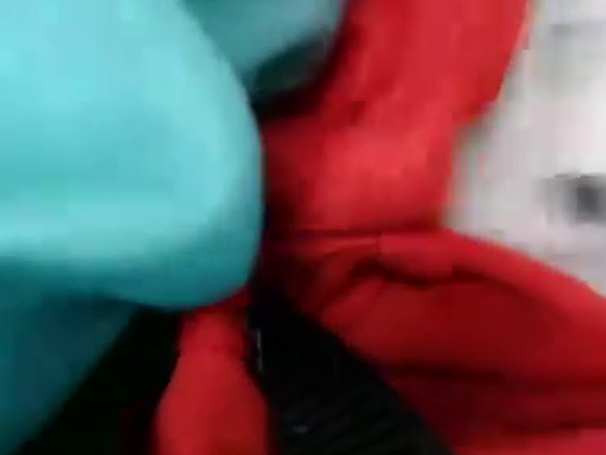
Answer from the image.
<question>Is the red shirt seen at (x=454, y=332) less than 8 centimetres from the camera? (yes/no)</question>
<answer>No.</answer>
